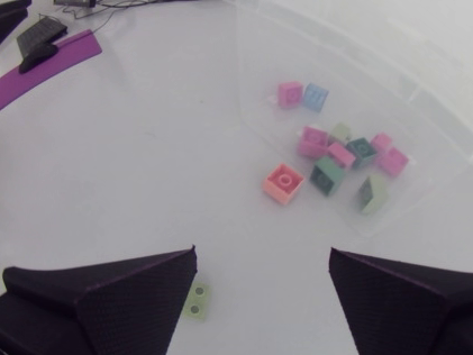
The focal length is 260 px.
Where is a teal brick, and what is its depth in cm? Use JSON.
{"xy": [327, 174], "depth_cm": 26.4}
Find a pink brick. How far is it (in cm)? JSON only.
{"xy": [337, 152], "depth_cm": 22.8}
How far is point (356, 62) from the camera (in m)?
0.14
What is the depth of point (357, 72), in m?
0.15
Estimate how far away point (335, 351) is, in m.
0.19
